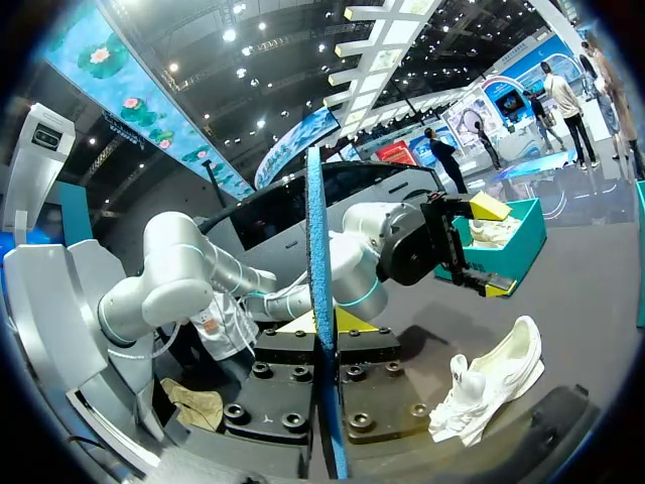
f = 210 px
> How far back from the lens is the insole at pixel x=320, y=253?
~0.10 m
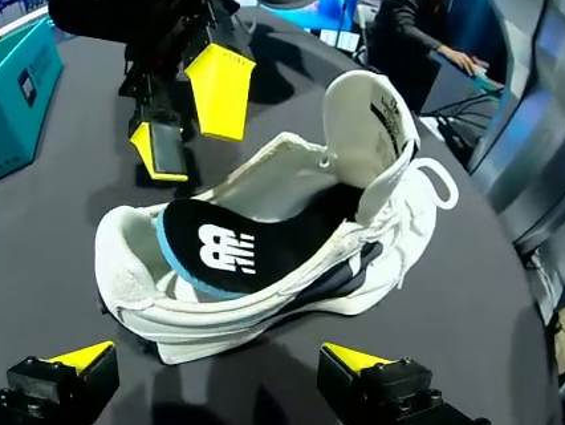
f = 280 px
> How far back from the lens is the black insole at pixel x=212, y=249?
~0.14 m
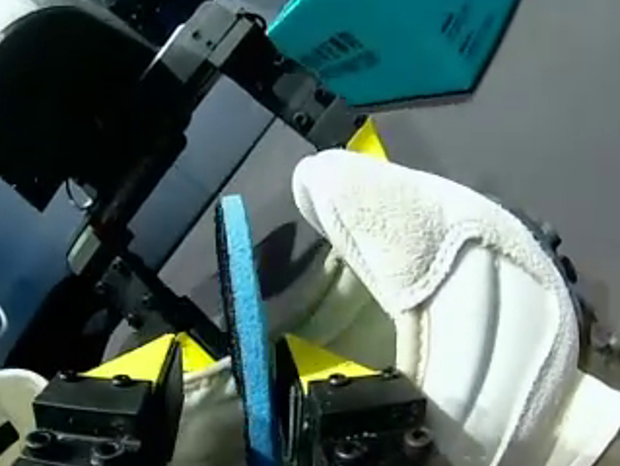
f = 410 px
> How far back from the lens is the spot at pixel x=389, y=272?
~0.09 m
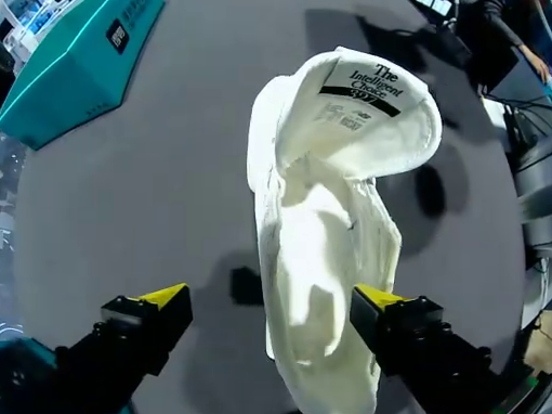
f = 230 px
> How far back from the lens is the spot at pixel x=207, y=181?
~0.24 m
